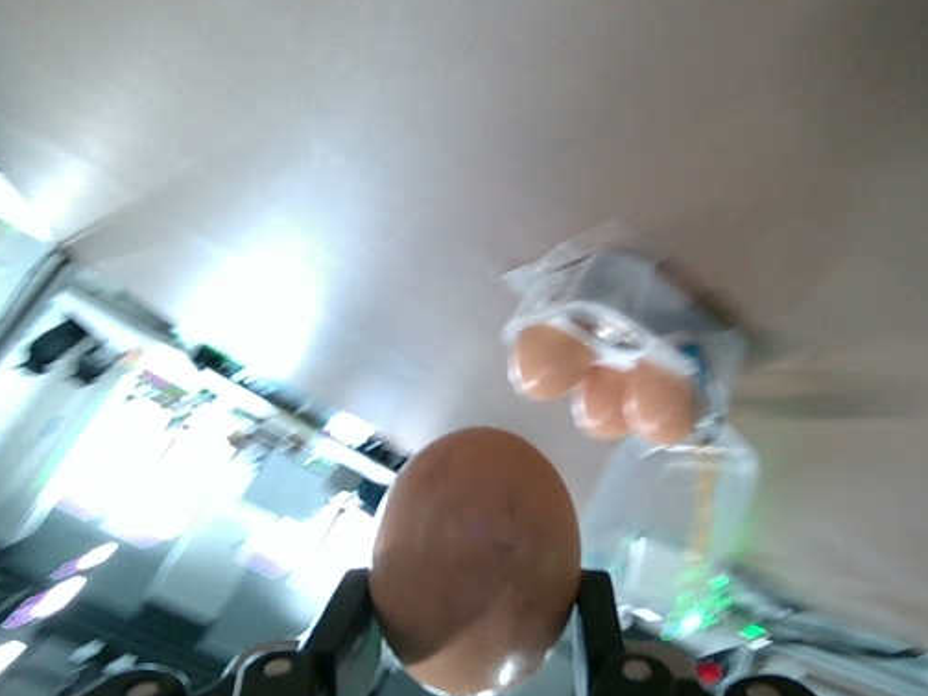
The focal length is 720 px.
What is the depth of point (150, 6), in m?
0.334
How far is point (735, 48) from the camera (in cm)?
19.6
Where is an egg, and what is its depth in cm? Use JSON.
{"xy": [475, 562], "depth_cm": 14.1}
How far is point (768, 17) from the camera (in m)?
0.182
